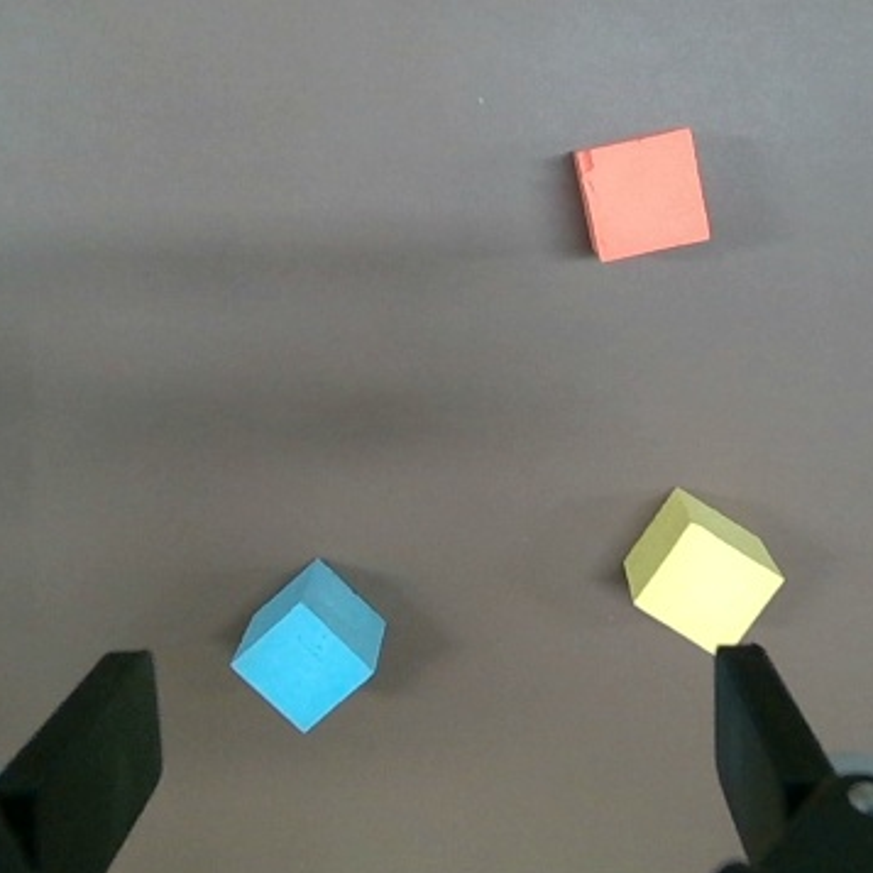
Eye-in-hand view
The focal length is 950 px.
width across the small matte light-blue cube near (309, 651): 7.8 centimetres
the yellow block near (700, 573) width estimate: 7.8 centimetres
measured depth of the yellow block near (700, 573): 52.9 centimetres
